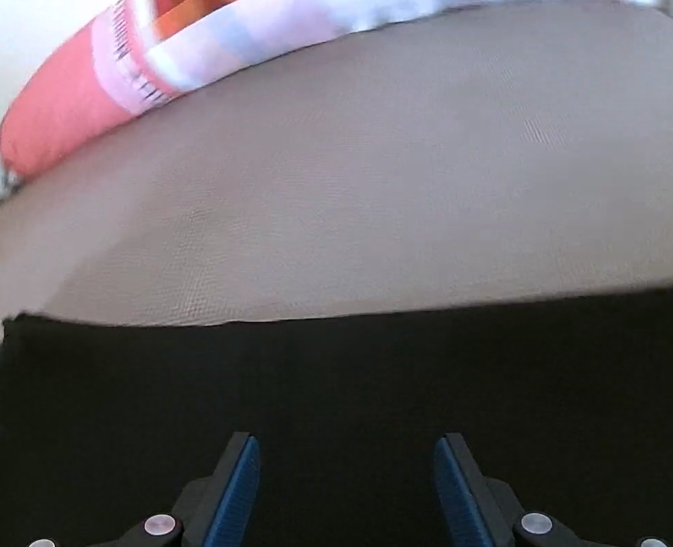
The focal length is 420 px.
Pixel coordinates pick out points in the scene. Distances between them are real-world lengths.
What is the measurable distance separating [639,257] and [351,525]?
0.183m

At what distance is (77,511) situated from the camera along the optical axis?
183 mm

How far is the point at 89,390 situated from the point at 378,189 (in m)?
0.221

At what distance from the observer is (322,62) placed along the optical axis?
38.6 cm

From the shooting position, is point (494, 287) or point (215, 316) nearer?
point (494, 287)

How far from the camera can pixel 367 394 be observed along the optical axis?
0.174 m

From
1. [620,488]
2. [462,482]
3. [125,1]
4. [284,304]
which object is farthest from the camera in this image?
[125,1]

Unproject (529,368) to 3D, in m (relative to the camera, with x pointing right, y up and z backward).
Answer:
(0.079, -0.037, -0.157)

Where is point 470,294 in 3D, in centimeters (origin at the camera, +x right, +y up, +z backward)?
(6.3, -0.9, -19.0)

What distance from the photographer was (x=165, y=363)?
224 millimetres

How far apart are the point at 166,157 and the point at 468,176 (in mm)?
288

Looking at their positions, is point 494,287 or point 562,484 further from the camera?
point 494,287

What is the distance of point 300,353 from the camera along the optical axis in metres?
0.196

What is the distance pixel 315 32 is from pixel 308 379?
0.371m

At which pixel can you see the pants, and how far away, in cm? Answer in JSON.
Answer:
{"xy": [418, 376], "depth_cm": 17.2}

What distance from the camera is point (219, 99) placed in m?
0.416

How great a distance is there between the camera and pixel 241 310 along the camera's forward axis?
23.2 centimetres

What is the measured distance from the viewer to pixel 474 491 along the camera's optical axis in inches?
3.32
